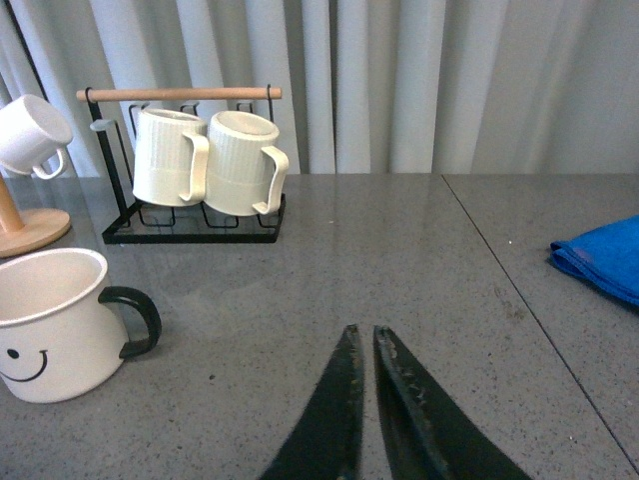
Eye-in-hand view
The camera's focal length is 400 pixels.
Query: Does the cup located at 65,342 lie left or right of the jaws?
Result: For the cup located at 65,342, it's left.
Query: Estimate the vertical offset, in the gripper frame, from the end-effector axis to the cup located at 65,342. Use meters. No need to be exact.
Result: Shift 0.13 meters down.
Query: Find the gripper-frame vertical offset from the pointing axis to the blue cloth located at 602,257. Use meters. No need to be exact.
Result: It's 0.15 meters down.
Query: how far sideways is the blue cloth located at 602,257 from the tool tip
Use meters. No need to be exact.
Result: Just about 0.29 meters to the right.
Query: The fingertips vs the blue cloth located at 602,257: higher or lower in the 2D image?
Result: The fingertips are lower in the 2D image.
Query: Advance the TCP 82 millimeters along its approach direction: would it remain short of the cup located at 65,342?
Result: Yes
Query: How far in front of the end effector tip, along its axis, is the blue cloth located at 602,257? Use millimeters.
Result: Something like 284 millimeters.
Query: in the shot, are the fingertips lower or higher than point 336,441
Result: In the shot, the fingertips appear higher than point 336,441.
